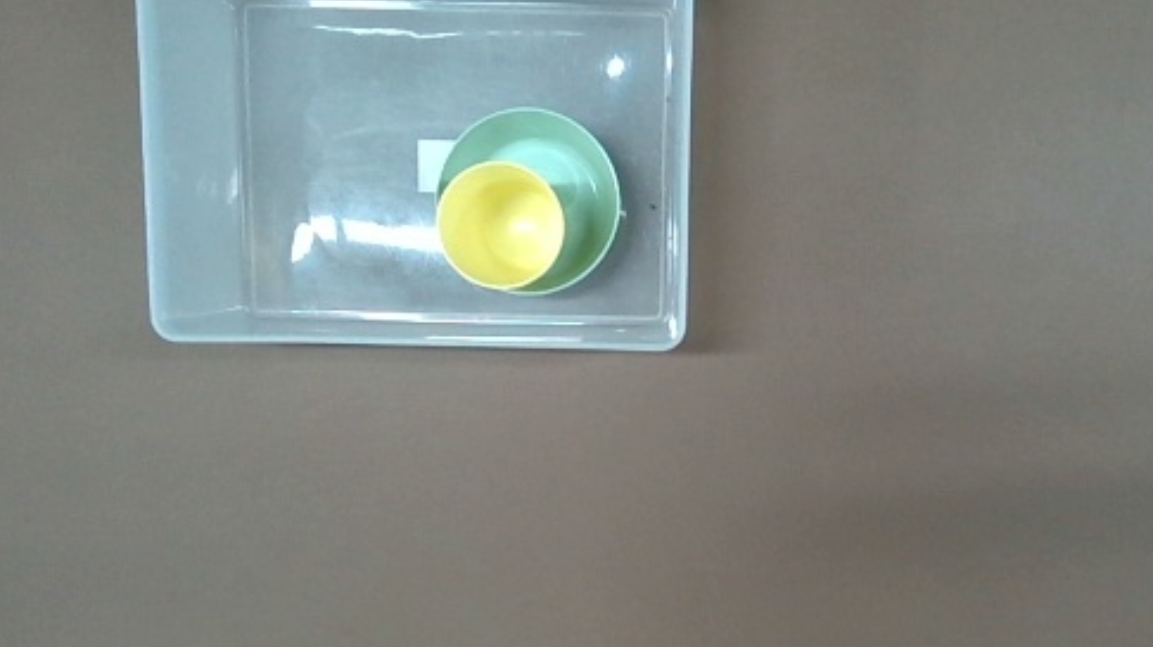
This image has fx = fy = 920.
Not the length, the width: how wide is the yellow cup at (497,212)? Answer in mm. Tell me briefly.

The yellow cup at (497,212): about 75 mm.

